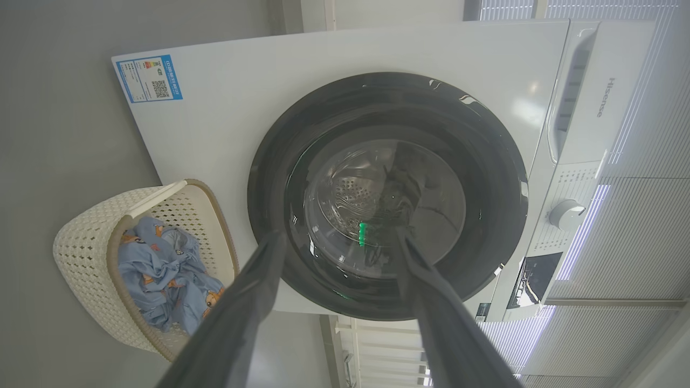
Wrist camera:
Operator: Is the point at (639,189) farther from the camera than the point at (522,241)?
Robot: yes
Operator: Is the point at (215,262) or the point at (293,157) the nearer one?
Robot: point at (293,157)
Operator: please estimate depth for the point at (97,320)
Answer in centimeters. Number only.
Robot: 38.9
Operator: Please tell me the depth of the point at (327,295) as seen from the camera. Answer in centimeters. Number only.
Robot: 56.2
